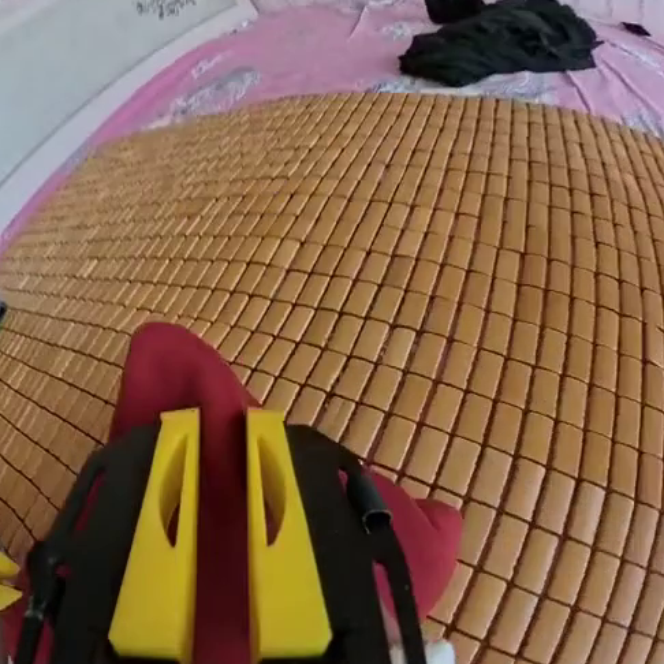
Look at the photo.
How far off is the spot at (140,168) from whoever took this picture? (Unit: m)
0.68 m.

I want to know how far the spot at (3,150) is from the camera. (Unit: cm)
73 cm.

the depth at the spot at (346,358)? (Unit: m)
0.32 m.

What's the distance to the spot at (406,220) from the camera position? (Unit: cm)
41 cm.

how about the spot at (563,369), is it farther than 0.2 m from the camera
Yes.

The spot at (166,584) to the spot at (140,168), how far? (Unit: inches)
32 in.

